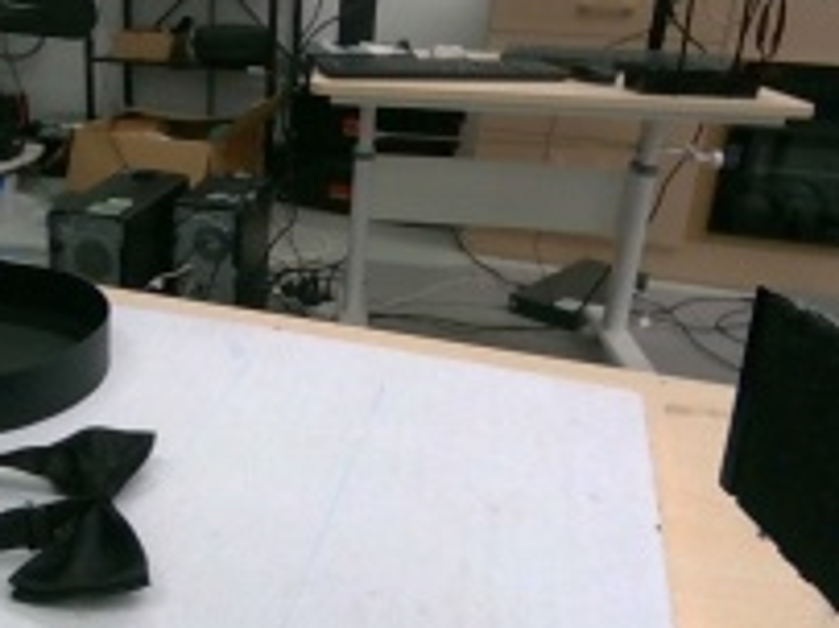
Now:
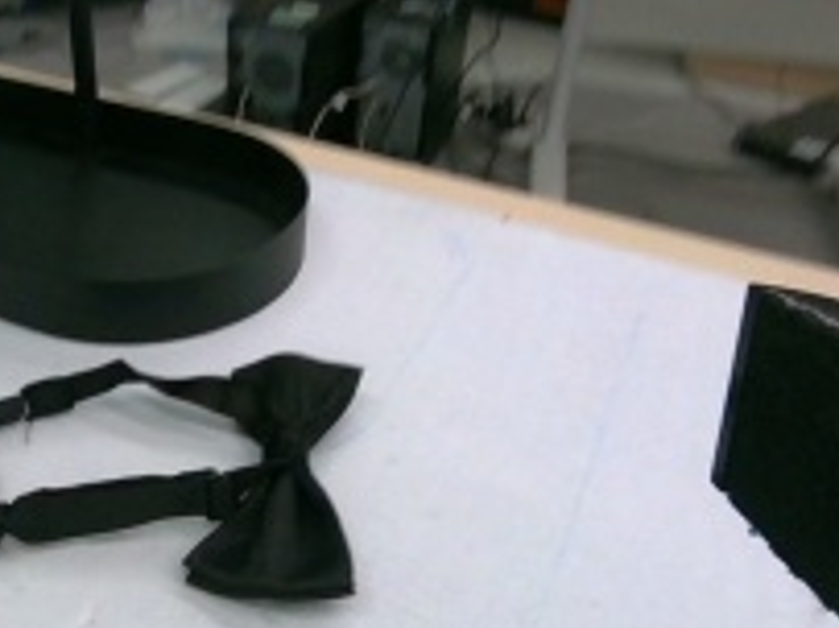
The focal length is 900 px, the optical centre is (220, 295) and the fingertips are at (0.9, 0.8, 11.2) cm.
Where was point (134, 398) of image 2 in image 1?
out of view
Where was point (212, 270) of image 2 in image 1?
[30, 368]
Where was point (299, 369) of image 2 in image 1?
[104, 438]
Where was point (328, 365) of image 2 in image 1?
[128, 433]
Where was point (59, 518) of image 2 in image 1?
out of view
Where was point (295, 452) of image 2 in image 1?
[101, 491]
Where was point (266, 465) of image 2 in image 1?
[76, 500]
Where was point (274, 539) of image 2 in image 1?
[84, 555]
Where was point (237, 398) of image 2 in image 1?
[53, 460]
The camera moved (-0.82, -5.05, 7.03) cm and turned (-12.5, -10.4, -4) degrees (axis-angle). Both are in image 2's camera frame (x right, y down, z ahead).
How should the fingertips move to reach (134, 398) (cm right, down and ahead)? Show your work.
In image 1: out of view, so can't triangulate
Estimated depth ≈ 32.3 cm
Right of the camera = (x - centre x) · depth / focal length = (134 - 220) · 32.3 / 900 = -3.1 cm
Down from the camera = (y - centre y) · depth / focal length = (398 - 295) · 32.3 / 900 = 3.7 cm
From the fingertips = (right, down, depth) - fingertips = (-3.1, 3.7, 32.3) - (0.9, 0.8, 11.2) = (-4.0, 2.9, 21.1) cm
Between the fingers? no
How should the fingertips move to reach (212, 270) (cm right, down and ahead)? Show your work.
In image 1: (30, 368)
Lens distortion: small
Corrected for the turn = (30, 368) rotated by (12.5, 10.4, 4) degrees = (198, 163)
Shift in y = 163 - 270 = -107 px
Pixels from centre = 163 - 295 = -132 px
Depth = (focal length · move down - pixels from centre · move ahead) / shift = (900 · (-5.05) - (-132) · 7.03) / (-107) = (-4545 - (-927.96)) / (-107) = -3617.04 / (-107) = 33.8 cm
Right of the camera = (x - centre x) · depth / focal length = (212 - 220) · 33.8 / 900 = -0.3 cm
Down from the camera = (y - centre y) · depth / focal length = (270 - 295) · 33.8 / 900 = -0.9 cm
From the fingertips = (right, down, depth) - fingertips = (-0.3, -0.9, 33.8) - (0.9, 0.8, 11.2) = (-1.2, -1.7, 22.6) cm
Between the fingers? no
